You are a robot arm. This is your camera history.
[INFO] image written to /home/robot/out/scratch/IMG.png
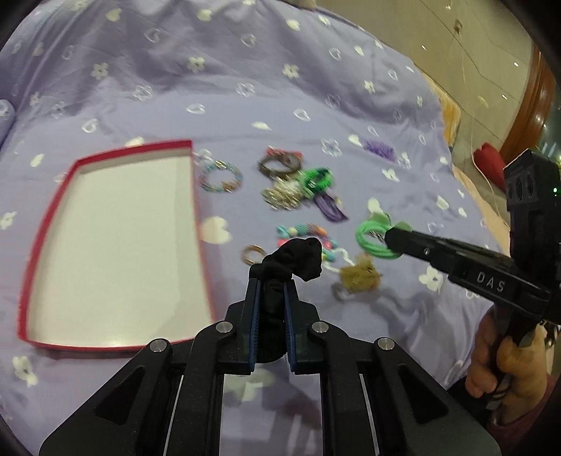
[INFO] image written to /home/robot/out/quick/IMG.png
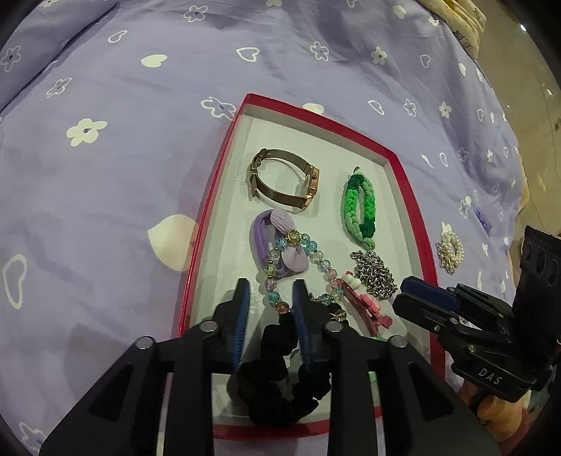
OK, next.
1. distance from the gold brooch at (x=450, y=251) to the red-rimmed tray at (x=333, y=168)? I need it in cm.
21.6
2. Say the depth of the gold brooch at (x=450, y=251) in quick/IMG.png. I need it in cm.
23.3
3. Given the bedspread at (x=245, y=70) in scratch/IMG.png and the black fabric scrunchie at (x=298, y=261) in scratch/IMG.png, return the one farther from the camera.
bedspread
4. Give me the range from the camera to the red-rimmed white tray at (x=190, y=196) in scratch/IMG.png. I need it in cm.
25.7
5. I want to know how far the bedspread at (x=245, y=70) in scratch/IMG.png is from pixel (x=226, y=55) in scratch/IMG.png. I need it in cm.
6.3
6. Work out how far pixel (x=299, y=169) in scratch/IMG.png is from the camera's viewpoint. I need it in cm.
32.2
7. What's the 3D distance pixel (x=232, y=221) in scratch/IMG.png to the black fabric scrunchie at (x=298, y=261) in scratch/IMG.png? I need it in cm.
13.5
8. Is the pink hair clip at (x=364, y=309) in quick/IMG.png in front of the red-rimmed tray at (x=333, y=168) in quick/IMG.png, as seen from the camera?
Yes.
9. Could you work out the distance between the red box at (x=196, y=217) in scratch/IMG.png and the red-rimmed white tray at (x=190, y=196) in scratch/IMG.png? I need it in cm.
4.9
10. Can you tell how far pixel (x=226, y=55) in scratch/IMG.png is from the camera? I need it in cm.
39.6
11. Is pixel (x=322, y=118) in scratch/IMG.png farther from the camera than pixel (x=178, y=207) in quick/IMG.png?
Yes.
